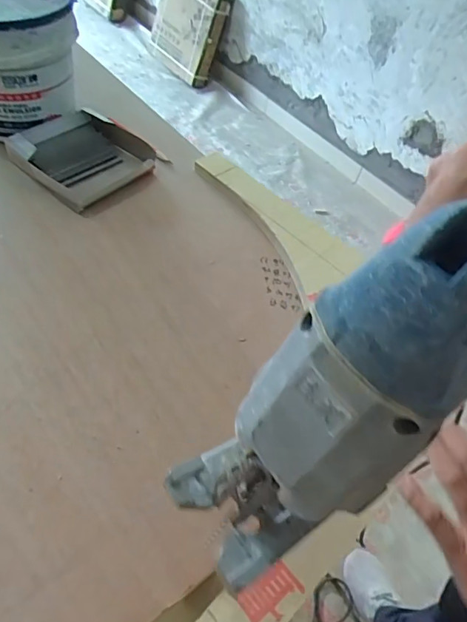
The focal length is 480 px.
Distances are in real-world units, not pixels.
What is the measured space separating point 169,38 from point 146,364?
6.791 feet

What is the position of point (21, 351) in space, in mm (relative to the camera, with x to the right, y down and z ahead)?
(-192, 37, 435)

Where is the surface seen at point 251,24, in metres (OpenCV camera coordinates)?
(0.073, -1.189, 1.974)

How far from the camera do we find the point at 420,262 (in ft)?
0.511

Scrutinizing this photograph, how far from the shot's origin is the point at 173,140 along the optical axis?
0.646 m

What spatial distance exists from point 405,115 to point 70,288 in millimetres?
1607

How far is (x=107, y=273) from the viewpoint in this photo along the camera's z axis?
501mm

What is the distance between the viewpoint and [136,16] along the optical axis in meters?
2.279

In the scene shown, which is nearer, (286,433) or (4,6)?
(286,433)

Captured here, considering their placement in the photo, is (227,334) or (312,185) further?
(312,185)

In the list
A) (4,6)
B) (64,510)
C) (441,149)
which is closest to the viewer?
(64,510)

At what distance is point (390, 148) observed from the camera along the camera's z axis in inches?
71.36

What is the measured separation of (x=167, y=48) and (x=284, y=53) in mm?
533

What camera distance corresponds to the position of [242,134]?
79.78 inches

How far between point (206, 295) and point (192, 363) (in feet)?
0.284

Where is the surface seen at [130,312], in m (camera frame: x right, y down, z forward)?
(-0.102, 0.001, 0.475)

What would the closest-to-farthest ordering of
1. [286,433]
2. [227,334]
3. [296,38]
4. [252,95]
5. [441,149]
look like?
1. [286,433]
2. [227,334]
3. [441,149]
4. [296,38]
5. [252,95]

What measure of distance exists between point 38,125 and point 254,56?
1729mm

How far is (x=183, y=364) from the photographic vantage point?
453 mm

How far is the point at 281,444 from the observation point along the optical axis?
21.7cm

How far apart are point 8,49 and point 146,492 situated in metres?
0.476

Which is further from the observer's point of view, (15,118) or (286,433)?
(15,118)

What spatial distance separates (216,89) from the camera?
217.3cm
